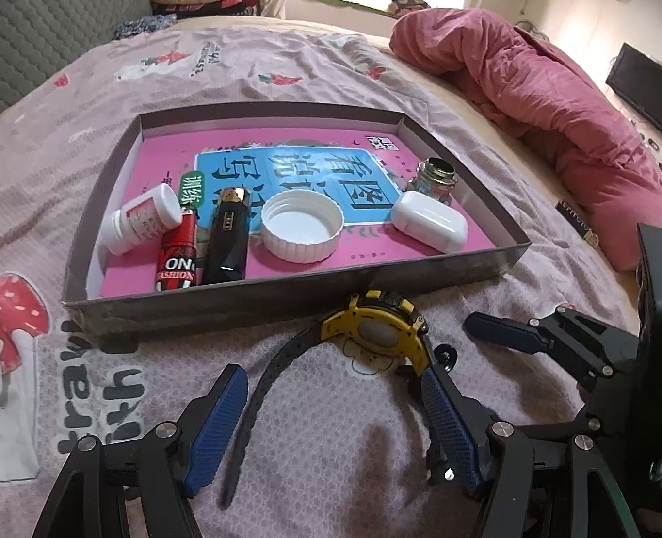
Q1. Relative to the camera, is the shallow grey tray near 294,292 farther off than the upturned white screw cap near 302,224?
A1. nope

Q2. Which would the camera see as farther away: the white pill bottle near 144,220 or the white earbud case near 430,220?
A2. My answer is the white earbud case.

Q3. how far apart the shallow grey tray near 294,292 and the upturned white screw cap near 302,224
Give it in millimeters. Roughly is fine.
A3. Close to 59 mm.

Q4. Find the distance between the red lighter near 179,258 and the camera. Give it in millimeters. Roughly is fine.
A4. Its depth is about 146 mm.

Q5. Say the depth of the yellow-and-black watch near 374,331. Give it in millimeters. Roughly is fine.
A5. That's 151 mm.

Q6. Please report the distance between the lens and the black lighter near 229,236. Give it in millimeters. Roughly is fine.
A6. The black lighter near 229,236 sits about 149 mm away.

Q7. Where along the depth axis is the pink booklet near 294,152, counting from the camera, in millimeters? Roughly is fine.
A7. It's roughly 259 mm from the lens.

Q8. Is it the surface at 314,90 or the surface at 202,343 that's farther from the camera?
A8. the surface at 314,90

